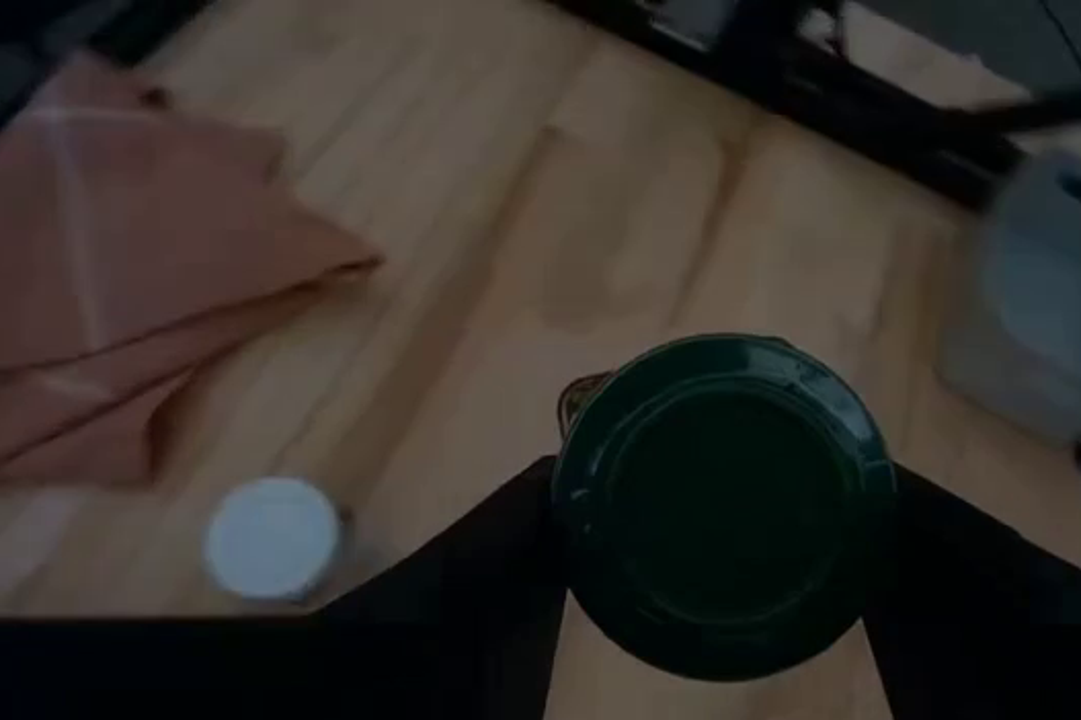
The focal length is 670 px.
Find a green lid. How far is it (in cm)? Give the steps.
Location: (725, 485)
Edge pixels: (724, 335), (724, 677)
Span in pixels = 677 − 335 = 342 px
True span ≈ 4.3 cm
Distance = focal length × true span ÷ span in pixels = 670 × 4.3 ÷ 342 = 8.4 cm
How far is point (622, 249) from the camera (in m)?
0.462
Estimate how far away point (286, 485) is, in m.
0.255
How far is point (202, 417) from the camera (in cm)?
35.6
